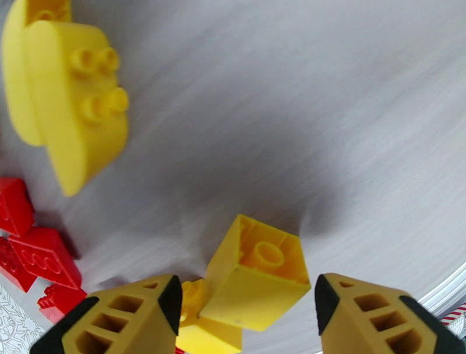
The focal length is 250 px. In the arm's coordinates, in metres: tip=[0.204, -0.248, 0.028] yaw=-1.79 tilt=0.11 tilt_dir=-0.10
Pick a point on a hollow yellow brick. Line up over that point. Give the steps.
Hollow yellow brick: pixel (256, 273)
Spot straight below the gripper: (247, 291)
Offset right in the picture ≈ 0.002 m
Offset up in the picture ≈ 0.019 m
Picture right, in the arm's axes = (cos(yaw), sin(yaw)) = (cos(-1.79), sin(-1.79)) = (-0.217, -0.976)
Picture up, in the arm's axes = (-sin(yaw), cos(yaw)) = (0.976, -0.217)
Move = offset right × picture right + offset up × picture up = 0.002 × (-0.217, -0.976) + 0.019 × (0.976, -0.217) = (0.018, -0.006) m
New position = tip + move = (0.204, -0.248) + (0.018, -0.006) = (0.222, -0.254) m
Length of the move = √(0.018² + (-0.006)²) = 0.019 m
Lined up before moving (within 0.02 m)? 0.019 < 0.02, so yes
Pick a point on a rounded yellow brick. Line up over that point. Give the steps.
Rounded yellow brick: pixel (76, 99)
Spot straight below the gripper: (247, 291)
Offset right in the picture ≈ -0.050 m
Offset up in the picture ≈ 0.076 m
Picture right, in the arm's axes = (cos(yaw), sin(yaw)) = (cos(-1.79), sin(-1.79)) = (-0.217, -0.976)
Picture up, in the arm's axes = (-sin(yaw), cos(yaw)) = (0.976, -0.217)
Move = offset right × picture right + offset up × picture up = -0.050 × (-0.217, -0.976) + 0.076 × (0.976, -0.217) = (0.085, 0.032) m
New position = tip + move = (0.204, -0.248) + (0.085, 0.032) = (0.289, -0.216) m
Length of the move = √(0.085² + 0.032²) = 0.091 m
Lined up before moving (within 0.02 m)? 0.091 ≥ 0.02, so no
